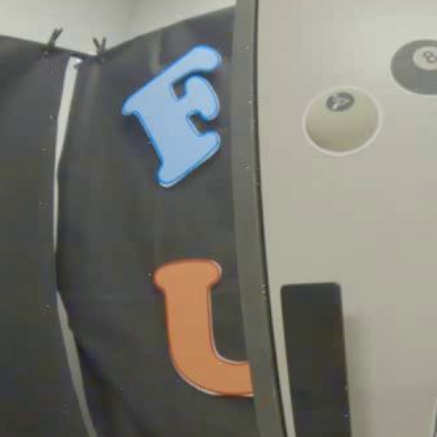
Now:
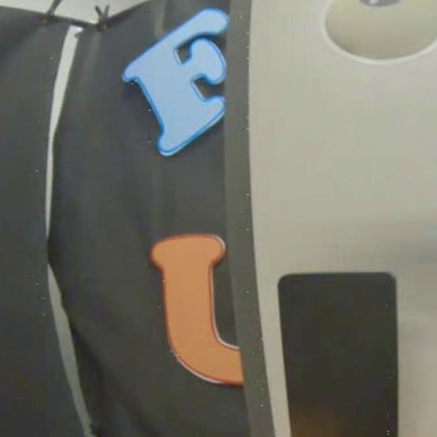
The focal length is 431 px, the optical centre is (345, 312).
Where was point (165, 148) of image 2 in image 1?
[164, 179]
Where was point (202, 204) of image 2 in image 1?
[199, 232]
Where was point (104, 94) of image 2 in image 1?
[105, 126]
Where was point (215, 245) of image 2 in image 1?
[212, 269]
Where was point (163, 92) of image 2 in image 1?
[161, 126]
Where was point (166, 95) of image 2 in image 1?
[164, 129]
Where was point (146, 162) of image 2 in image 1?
[147, 192]
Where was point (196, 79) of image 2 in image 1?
[192, 115]
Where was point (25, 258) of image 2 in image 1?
[34, 281]
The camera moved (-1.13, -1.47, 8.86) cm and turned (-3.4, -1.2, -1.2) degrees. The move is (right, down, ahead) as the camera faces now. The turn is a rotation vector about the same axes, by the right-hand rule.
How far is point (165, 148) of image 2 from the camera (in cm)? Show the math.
Match in image 1: (164, 179)
Lens distortion: too large to triangulate
Depth by eye ≈ 85.9 cm
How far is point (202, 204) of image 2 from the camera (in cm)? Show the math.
Match in image 1: (199, 232)
Lens distortion: too large to triangulate
Depth by eye ≈ 85.9 cm
